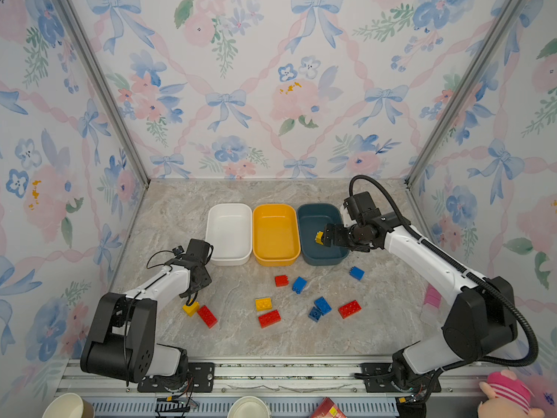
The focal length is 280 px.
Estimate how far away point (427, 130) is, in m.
1.07
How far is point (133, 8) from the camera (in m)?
0.77
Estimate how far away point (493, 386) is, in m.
0.70
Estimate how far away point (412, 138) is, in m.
1.10
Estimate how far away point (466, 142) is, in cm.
95.1
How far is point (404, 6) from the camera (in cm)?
77.2
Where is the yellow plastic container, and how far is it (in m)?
(276, 230), 1.064 m
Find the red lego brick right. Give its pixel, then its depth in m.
(353, 307), 0.862 m
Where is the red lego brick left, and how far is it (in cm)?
(206, 315), 84.5 cm
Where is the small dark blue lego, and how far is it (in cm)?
(315, 314), 85.1 cm
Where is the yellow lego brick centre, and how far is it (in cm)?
(263, 304), 88.2 cm
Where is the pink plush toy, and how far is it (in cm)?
(505, 390), 68.3 cm
